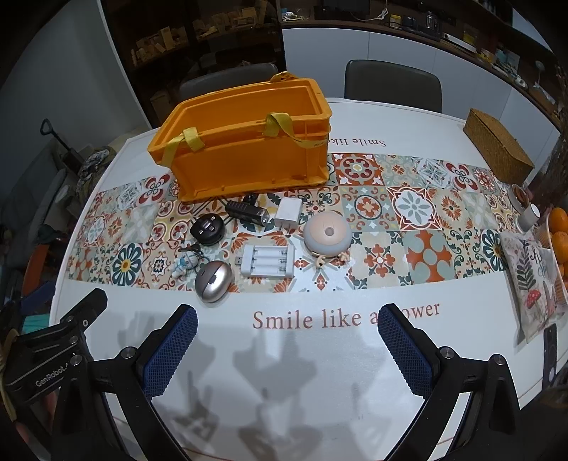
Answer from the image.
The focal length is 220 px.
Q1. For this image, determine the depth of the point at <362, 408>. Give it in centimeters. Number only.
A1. 21.4

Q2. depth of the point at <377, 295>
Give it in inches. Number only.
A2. 11.2

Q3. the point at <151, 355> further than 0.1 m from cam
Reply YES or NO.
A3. NO.

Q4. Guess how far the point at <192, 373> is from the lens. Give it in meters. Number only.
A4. 0.253

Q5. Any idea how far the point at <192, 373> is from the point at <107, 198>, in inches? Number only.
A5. 21.5

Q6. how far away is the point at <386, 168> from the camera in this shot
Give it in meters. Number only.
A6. 0.404

